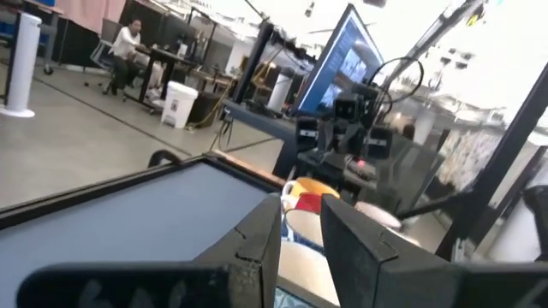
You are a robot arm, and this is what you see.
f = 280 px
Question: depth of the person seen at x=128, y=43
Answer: ~359 centimetres.

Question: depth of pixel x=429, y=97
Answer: ~417 centimetres.

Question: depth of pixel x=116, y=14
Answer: ~390 centimetres.

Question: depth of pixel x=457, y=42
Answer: ~378 centimetres.

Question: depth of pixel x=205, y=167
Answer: ~81 centimetres.

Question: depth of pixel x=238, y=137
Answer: ~395 centimetres.

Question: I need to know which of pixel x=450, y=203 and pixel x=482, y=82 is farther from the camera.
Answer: Pixel x=482, y=82.

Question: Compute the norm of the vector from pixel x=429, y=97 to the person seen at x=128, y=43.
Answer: ~432 centimetres.

